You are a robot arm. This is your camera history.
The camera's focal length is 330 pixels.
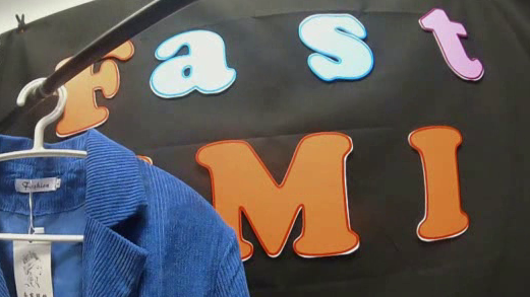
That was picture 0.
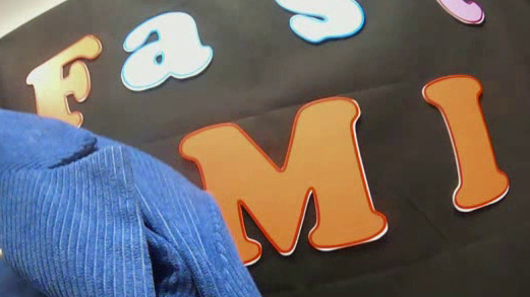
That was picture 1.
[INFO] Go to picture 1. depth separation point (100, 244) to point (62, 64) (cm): 69.1
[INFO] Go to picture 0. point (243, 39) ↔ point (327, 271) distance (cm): 72.6
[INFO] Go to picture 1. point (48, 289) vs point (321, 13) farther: point (321, 13)
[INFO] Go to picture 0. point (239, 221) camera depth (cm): 76.2
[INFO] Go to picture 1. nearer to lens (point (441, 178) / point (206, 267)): point (206, 267)
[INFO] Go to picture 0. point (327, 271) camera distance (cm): 72.5
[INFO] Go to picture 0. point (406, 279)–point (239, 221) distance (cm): 46.2
